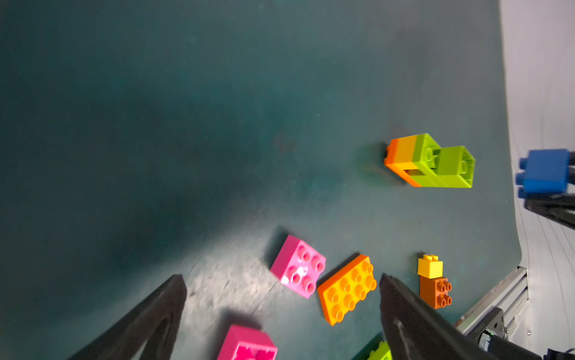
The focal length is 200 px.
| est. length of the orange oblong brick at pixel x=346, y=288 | 6.4 centimetres |
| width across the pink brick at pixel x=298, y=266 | 3.6 centimetres |
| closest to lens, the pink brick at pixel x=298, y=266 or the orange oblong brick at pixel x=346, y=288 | the pink brick |
